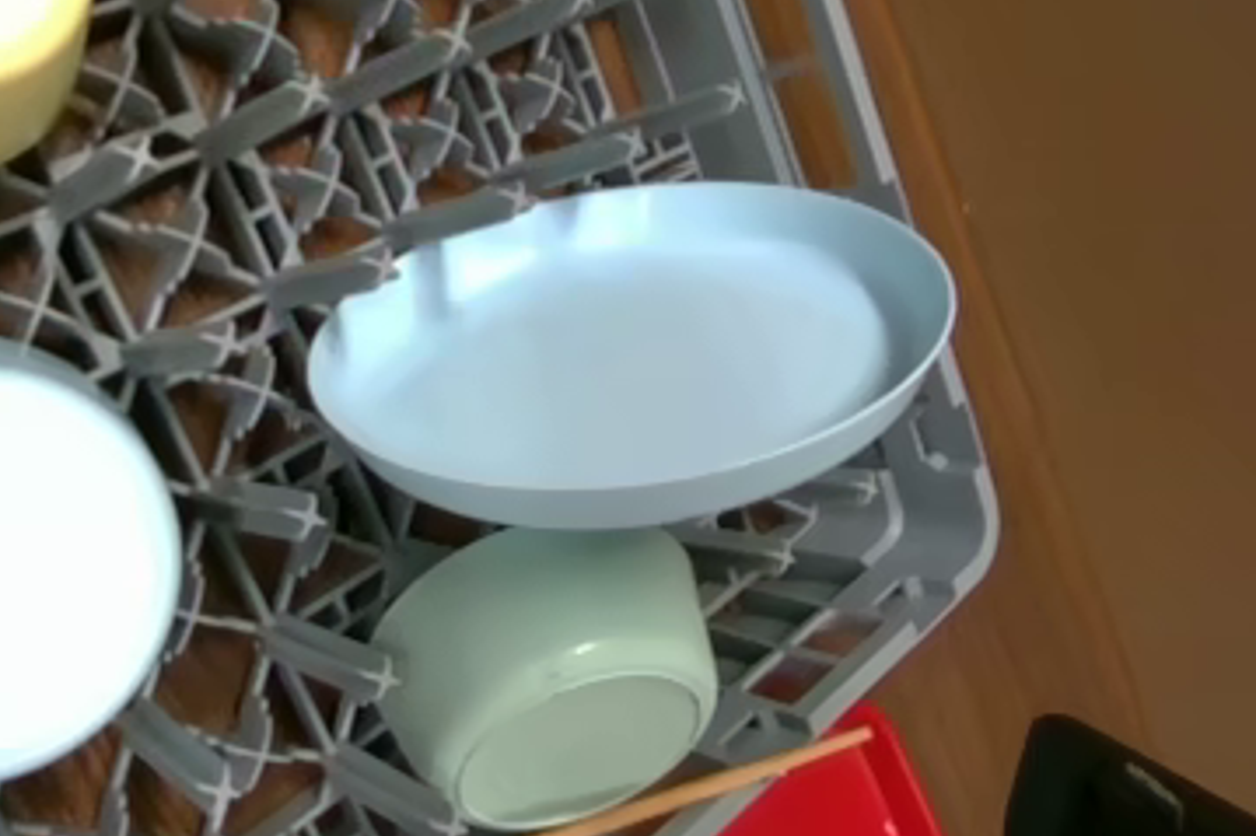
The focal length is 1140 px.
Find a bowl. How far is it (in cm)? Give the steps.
Position in the image: (547, 704)
Endpoints: (382, 715), (704, 634)
Size in the image = √((704 - 382)² + (715 - 634)²) = 332 px
Real size ≈ 10.2 cm
Depth = focal length × real size / size in the image = 1140 × 10.2 / 332 = 35.0 cm
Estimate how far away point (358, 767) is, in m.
0.377
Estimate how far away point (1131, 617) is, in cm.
67.3
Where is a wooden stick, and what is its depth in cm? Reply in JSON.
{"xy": [732, 778], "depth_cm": 38.1}
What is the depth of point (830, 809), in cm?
55.0
